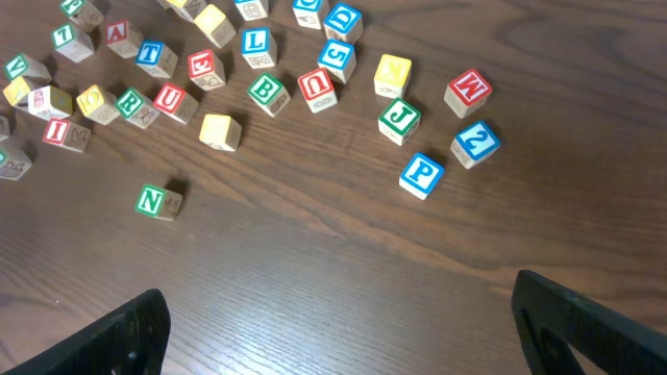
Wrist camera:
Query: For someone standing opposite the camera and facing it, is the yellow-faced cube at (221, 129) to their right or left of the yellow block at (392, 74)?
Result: right
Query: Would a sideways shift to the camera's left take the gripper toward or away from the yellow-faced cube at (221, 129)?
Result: toward
